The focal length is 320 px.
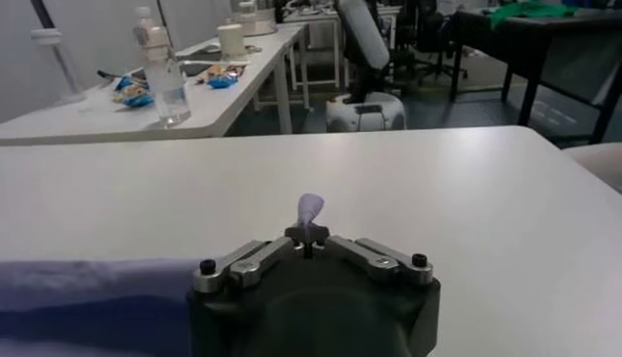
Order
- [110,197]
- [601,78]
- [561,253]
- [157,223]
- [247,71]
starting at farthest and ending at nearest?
[601,78] > [247,71] > [110,197] > [157,223] > [561,253]

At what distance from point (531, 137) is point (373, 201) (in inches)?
12.55

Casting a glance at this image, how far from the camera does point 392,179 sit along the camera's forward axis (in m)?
0.440

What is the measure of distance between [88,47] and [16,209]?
2.011 metres

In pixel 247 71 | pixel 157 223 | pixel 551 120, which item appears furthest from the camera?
pixel 551 120

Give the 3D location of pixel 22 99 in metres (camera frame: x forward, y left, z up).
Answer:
(1.581, 1.443, 0.409)

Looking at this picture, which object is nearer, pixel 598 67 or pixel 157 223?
pixel 157 223

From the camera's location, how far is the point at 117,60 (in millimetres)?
2205

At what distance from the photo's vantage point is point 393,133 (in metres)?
0.569

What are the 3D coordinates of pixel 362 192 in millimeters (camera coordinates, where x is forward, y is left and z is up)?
(419, -62, -14)

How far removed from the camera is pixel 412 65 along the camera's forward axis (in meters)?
3.575

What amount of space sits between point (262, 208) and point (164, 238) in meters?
0.118

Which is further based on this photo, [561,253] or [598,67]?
[598,67]

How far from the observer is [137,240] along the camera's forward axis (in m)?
0.371

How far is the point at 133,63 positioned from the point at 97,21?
36.0 cm

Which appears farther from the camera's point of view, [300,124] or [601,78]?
[300,124]

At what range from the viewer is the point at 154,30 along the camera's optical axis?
0.628m

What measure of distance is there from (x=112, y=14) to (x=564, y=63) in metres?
3.064

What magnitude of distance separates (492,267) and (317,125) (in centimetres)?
253.3

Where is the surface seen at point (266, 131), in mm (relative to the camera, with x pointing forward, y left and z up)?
(2748, 407, 432)

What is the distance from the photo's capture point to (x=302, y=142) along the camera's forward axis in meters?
0.564

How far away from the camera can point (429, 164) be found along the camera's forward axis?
46.8cm

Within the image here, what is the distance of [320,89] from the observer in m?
3.649
